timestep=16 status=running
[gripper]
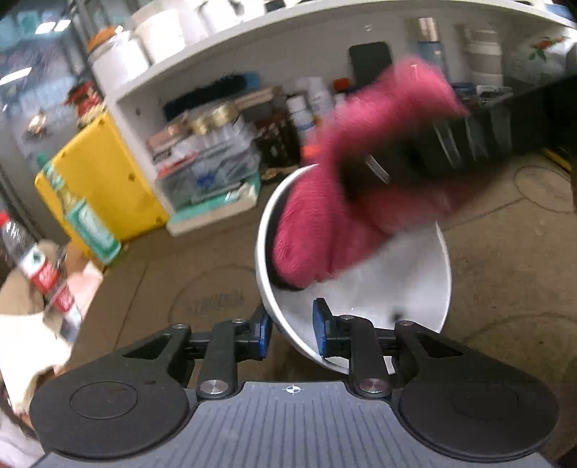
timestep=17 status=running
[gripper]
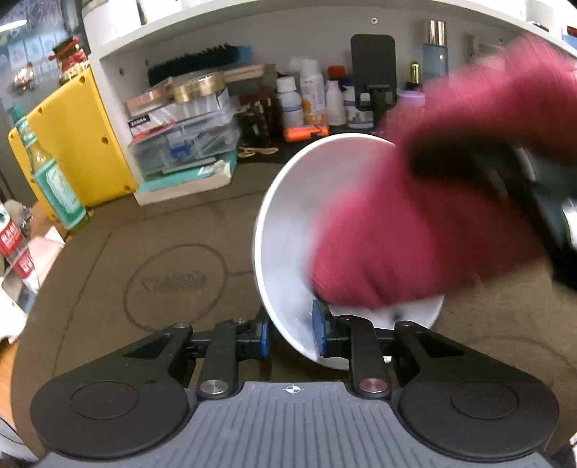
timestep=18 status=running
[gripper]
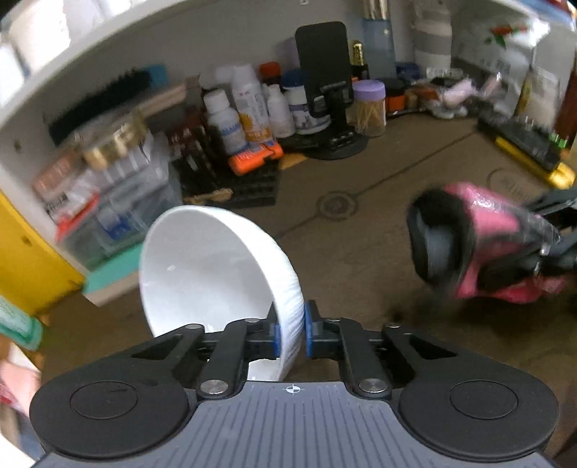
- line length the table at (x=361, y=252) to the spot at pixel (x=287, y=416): 20 centimetres
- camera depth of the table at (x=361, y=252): 24 centimetres
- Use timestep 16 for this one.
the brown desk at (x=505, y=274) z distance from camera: 17 centimetres
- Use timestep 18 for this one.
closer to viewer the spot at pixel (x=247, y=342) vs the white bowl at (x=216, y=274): the spot at pixel (x=247, y=342)
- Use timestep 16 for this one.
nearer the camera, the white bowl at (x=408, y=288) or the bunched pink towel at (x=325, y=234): the bunched pink towel
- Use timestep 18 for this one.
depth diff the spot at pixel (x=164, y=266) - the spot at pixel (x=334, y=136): -16 centimetres
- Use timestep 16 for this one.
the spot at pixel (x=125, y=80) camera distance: 29 centimetres
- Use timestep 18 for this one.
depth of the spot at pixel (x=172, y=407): 5 centimetres
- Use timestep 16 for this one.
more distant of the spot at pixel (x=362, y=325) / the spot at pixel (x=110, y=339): the spot at pixel (x=110, y=339)
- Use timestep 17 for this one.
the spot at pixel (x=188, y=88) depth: 30 centimetres
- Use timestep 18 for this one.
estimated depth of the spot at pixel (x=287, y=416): 5 centimetres
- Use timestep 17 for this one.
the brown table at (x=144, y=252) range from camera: 26 centimetres
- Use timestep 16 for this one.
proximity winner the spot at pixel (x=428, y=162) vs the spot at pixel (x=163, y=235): the spot at pixel (x=428, y=162)
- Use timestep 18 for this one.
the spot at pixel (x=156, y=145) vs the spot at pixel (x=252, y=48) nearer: the spot at pixel (x=156, y=145)
